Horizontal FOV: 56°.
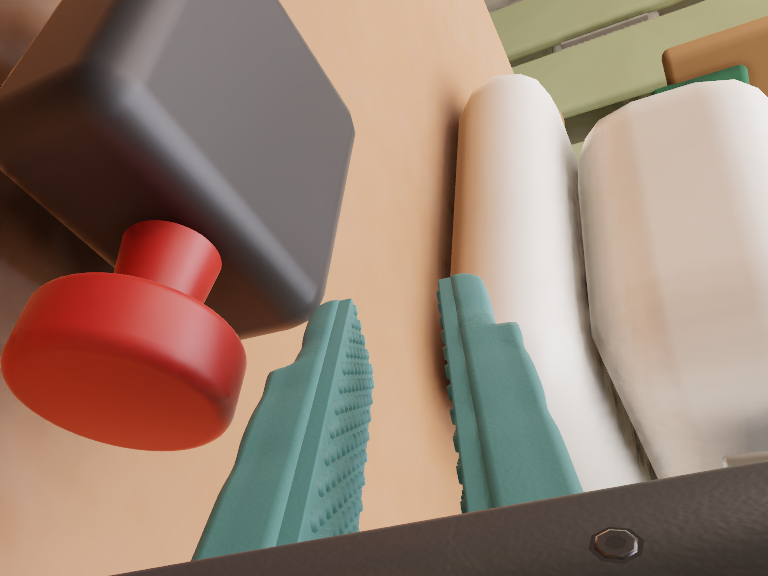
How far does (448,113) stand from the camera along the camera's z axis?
2.108 feet

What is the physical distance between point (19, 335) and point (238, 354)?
1.78 inches

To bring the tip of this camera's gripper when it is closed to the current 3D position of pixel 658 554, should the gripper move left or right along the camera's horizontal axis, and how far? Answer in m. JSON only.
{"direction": "right", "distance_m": 0.019}

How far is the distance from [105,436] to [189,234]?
0.05 meters

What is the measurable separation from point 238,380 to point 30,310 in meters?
0.05

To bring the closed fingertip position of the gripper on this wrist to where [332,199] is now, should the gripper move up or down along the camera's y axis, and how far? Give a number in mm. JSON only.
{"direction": "up", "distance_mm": 40}

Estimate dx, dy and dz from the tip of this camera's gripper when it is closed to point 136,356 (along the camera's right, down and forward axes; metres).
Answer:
(-0.055, 0.003, -0.042)

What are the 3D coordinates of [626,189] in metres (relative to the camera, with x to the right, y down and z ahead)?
(0.182, -0.074, 0.536)

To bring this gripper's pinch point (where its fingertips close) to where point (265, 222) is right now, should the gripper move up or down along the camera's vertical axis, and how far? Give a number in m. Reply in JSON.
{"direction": "up", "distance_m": 0.029}

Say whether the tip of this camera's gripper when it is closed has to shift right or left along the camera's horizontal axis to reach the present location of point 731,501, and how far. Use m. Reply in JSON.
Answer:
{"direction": "right", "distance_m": 0.027}

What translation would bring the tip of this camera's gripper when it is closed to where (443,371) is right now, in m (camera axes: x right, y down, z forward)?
(0.036, 0.047, 0.313)

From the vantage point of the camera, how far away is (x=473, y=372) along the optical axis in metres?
0.12

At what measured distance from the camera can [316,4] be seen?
43.6 cm

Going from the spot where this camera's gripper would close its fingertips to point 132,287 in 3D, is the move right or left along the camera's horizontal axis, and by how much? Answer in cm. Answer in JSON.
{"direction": "left", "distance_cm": 5.8}

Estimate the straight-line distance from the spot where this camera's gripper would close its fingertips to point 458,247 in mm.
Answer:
356

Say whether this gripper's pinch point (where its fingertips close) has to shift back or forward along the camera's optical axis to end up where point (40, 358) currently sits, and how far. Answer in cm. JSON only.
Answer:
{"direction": "back", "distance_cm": 3.9}

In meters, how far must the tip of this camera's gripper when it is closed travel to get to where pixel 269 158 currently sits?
0.06

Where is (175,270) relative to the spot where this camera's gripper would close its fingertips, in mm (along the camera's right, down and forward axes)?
(-56, -15, -13)

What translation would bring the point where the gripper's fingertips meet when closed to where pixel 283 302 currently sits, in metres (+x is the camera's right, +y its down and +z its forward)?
(-0.034, -0.007, 0.021)

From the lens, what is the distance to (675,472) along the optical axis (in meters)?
0.59
